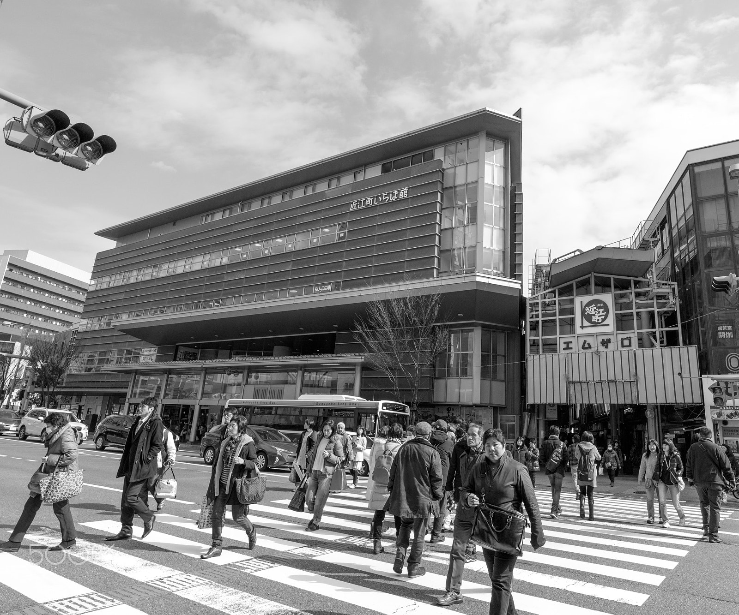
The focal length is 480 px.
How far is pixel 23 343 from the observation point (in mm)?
55375

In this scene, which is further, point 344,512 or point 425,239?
point 425,239

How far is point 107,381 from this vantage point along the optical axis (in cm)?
5341

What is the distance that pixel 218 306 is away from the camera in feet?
144

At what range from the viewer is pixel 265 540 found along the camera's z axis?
7141 millimetres

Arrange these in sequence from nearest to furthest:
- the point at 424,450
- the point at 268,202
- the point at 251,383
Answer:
the point at 424,450 → the point at 251,383 → the point at 268,202

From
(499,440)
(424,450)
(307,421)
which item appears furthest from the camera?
(307,421)

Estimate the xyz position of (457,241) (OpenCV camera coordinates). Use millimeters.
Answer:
(5901, -4406, 32344)

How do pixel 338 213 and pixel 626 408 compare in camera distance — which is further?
pixel 338 213

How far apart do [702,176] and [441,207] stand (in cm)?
1506

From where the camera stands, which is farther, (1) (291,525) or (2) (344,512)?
(2) (344,512)

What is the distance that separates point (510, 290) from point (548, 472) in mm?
19538

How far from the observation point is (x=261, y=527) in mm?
8086

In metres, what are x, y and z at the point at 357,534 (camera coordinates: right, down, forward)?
(-0.19, 3.76, 8.00)

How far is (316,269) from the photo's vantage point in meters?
37.9

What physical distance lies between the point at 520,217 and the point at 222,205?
101ft

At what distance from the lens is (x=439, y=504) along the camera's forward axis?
7.74m

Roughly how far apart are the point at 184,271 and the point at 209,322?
9834mm

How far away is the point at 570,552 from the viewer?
24.3 feet

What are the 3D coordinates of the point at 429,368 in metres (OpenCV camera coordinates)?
(3.76, 3.87, 30.52)

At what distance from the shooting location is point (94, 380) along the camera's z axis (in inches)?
2159

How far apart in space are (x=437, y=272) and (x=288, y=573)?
27.3 m

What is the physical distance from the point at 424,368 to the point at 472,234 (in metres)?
9.53
